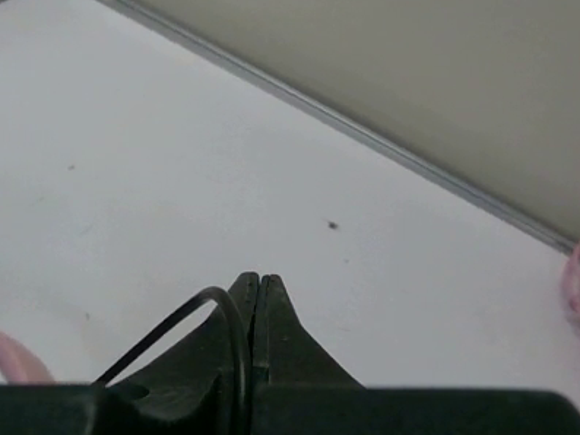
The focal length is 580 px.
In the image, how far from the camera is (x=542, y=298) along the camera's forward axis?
2.094 ft

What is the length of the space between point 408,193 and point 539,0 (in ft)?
0.83

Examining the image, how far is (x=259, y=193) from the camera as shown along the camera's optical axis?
2.163ft

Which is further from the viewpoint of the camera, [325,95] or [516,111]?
[325,95]

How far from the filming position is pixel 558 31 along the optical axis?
56.8 centimetres

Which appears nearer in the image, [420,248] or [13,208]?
[13,208]

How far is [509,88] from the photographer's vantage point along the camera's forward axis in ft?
2.08

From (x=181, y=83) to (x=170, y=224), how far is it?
0.24 metres

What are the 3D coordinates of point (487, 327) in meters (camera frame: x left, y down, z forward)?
(-0.205, 0.115, 0.600)

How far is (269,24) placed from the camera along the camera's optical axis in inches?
29.84

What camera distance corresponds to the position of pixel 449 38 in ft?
2.08

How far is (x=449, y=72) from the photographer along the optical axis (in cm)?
66.2

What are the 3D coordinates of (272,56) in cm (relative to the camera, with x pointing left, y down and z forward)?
(2.4, -22.3, 79.1)

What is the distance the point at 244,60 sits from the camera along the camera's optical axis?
0.82 m

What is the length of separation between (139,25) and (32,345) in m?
0.50

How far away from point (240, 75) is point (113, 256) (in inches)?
13.47

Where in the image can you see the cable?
(159, 330)

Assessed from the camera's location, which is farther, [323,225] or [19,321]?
[323,225]
